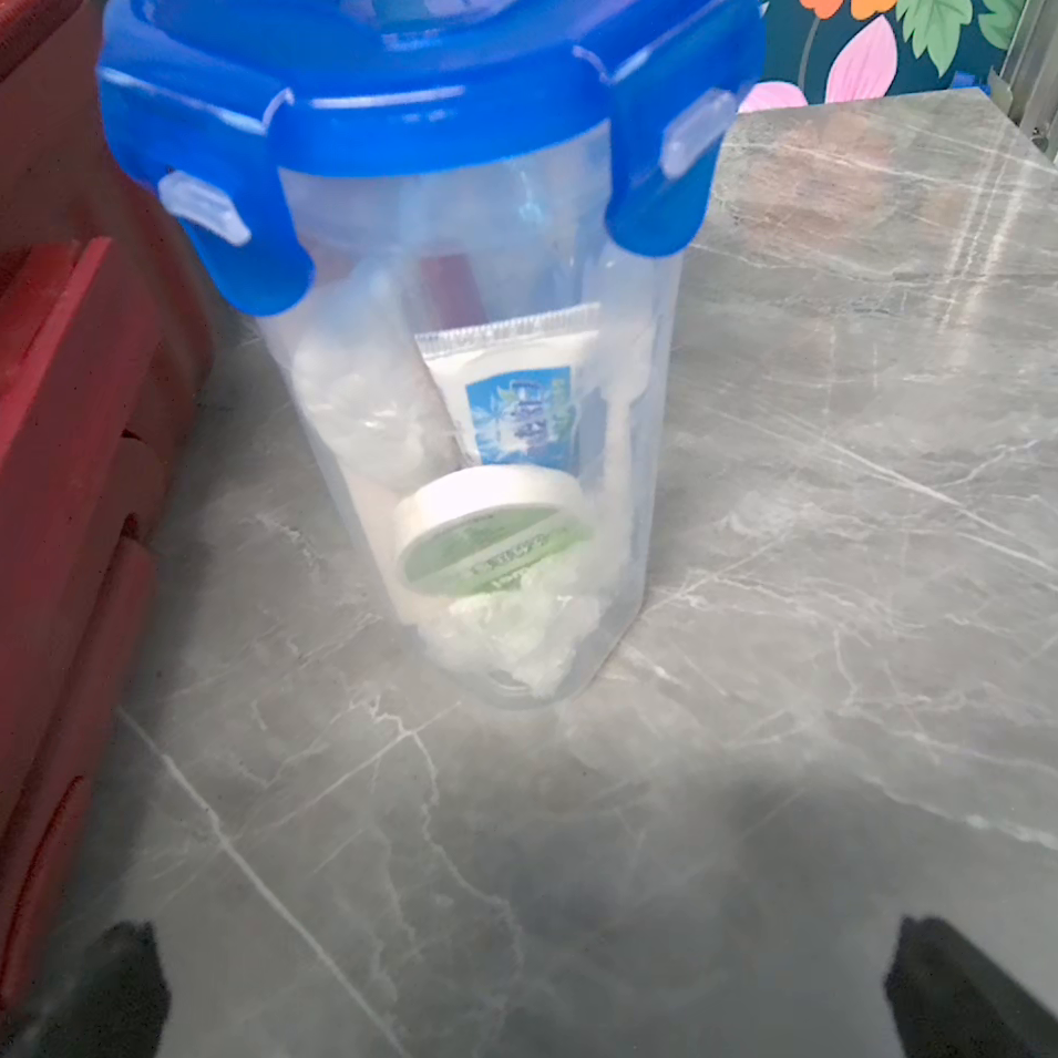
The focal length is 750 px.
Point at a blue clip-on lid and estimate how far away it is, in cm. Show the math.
Position in the image: (367, 34)
Endpoints: (106, 130), (763, 34)
Span in pixels = sqrt((763 - 106)^2 + (130 - 34)^2) = 664 px
True span: about 8.3 cm
Depth = focal length * true span / span in pixels = 750 * 8.3 / 664 = 9.4 cm
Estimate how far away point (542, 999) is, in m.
0.154
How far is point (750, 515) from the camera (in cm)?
22.7
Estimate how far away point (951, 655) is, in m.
0.194
